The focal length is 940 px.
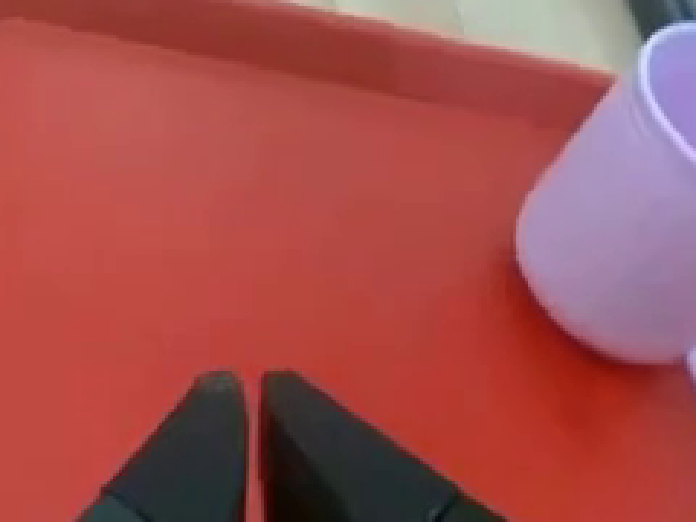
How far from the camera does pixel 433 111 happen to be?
41.2 cm

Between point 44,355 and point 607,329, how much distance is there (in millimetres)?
189

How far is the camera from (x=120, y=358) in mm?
287

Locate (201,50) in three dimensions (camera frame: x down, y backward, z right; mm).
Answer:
(-85, -380, -60)

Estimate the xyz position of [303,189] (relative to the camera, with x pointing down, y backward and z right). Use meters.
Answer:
(-0.027, -0.358, -0.018)

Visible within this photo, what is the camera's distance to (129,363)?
0.286 meters

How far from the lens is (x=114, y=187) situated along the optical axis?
32.6 cm

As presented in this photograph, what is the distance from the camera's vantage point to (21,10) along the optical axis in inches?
13.96

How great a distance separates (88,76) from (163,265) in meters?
0.090

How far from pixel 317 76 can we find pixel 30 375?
18.6cm

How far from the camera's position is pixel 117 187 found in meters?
0.326

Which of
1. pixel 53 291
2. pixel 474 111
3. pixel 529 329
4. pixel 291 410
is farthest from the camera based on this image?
pixel 474 111

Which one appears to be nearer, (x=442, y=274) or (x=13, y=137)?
(x=13, y=137)

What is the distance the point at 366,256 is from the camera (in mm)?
350

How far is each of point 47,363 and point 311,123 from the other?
0.510 ft

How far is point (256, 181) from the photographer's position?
352 millimetres

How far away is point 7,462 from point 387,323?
14.0 centimetres

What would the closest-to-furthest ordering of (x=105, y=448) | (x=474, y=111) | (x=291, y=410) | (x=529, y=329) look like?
(x=291, y=410)
(x=105, y=448)
(x=529, y=329)
(x=474, y=111)

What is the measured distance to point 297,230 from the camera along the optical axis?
0.345 metres

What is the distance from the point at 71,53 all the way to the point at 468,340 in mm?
184

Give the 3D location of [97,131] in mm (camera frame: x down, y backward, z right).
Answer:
(-48, -338, -92)

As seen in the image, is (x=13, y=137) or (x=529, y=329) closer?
(x=13, y=137)

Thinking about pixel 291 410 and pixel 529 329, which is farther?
pixel 529 329
